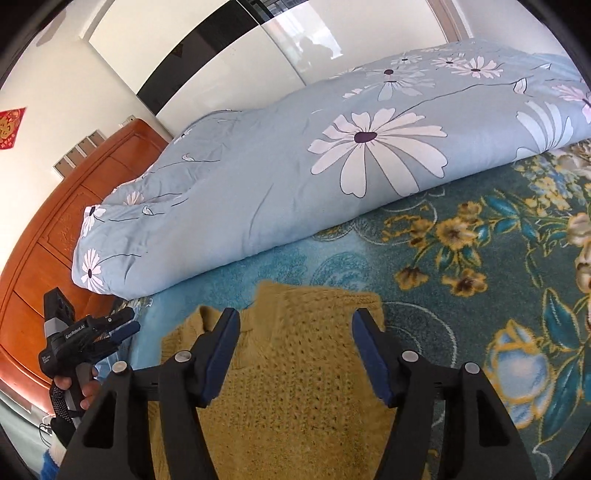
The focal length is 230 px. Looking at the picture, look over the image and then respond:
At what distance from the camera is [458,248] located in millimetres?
176

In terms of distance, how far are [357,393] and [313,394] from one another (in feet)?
0.13

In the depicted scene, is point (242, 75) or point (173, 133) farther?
point (173, 133)

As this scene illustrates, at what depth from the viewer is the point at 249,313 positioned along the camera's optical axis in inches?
10.82

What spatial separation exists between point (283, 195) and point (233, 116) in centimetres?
107.8

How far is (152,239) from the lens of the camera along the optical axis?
620 millimetres

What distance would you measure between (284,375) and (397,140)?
28.7 centimetres

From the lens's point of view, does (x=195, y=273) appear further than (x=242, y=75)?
No

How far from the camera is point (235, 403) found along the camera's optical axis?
0.656ft

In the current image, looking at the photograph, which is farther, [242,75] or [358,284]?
[242,75]

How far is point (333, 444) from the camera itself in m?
0.13

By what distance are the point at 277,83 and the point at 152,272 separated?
1.33 metres

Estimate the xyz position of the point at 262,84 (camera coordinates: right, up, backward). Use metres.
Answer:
(-0.206, 1.093, -1.159)

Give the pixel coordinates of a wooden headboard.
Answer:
(48, 236)

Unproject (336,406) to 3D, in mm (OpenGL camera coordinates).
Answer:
(34, -122, -149)

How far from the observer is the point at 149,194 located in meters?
0.74

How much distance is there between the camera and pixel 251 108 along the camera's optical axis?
1295 millimetres

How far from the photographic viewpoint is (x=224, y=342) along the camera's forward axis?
92 mm
